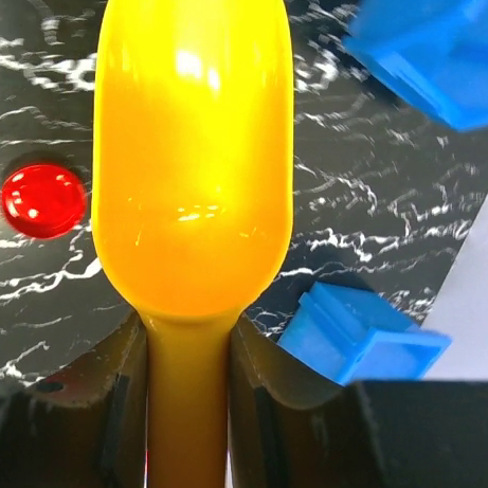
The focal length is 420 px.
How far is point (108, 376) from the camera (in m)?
0.081
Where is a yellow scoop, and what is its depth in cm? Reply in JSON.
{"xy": [192, 197], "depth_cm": 11.1}
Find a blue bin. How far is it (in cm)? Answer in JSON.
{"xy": [448, 51], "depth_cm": 40.1}
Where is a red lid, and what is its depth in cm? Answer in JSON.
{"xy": [43, 199], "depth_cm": 33.5}
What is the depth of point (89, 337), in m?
0.433
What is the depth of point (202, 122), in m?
0.110
